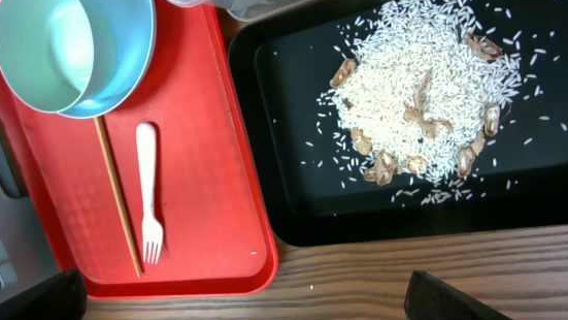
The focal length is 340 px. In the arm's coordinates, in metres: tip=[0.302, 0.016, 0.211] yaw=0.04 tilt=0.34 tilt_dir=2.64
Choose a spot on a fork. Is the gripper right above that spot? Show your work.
Fork: pixel (146, 134)
Spot straight below the gripper: (318, 144)
Error right in the image: about -0.173 m
Error up in the image: about 0.000 m
Image right, in the arm's axes = (cos(yaw), sin(yaw)) = (cos(0.04), sin(0.04)) = (0.999, 0.040)
Image up, in the arm's axes = (-sin(yaw), cos(yaw)) = (-0.040, 0.999)
Move = error right * image right + error up * image up = -0.173 * (0.999, 0.040) + 0.000 * (-0.040, 0.999) = (-0.173, -0.007) m
Goal = tip + move = (0.302, 0.016) + (-0.173, -0.007) = (0.129, 0.009) m
Distance to move = sqrt((-0.173)^2 + (-0.007)^2) = 0.173 m
Lined up (within 0.02 m)? 0.173 >= 0.02, so no
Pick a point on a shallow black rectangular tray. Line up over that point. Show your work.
Shallow black rectangular tray: pixel (286, 60)
Spot straight below the gripper: (318, 144)
Error right in the image: about -0.031 m
Error up in the image: about 0.071 m
Image right, in the arm's axes = (cos(yaw), sin(yaw)) = (cos(0.04), sin(0.04)) = (0.999, 0.040)
Image up, in the arm's axes = (-sin(yaw), cos(yaw)) = (-0.040, 0.999)
Move = error right * image right + error up * image up = -0.031 * (0.999, 0.040) + 0.071 * (-0.040, 0.999) = (-0.034, 0.070) m
Goal = tip + move = (0.302, 0.016) + (-0.034, 0.070) = (0.268, 0.086) m
Distance to move = sqrt((-0.034)^2 + 0.070^2) = 0.078 m
Already lined up (within 0.02 m)? 0.078 >= 0.02, so no
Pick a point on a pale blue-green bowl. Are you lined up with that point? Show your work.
Pale blue-green bowl: pixel (117, 0)
Spot straight below the gripper: (318, 144)
Error right in the image: about -0.191 m
Error up in the image: about 0.127 m
Image right, in the arm's axes = (cos(yaw), sin(yaw)) = (cos(0.04), sin(0.04)) = (0.999, 0.040)
Image up, in the arm's axes = (-sin(yaw), cos(yaw)) = (-0.040, 0.999)
Move = error right * image right + error up * image up = -0.191 * (0.999, 0.040) + 0.127 * (-0.040, 0.999) = (-0.196, 0.119) m
Goal = tip + move = (0.302, 0.016) + (-0.196, 0.119) = (0.106, 0.135) m
Distance to move = sqrt((-0.196)^2 + 0.119^2) = 0.229 m
Lined up (within 0.02 m)? 0.229 >= 0.02, so no
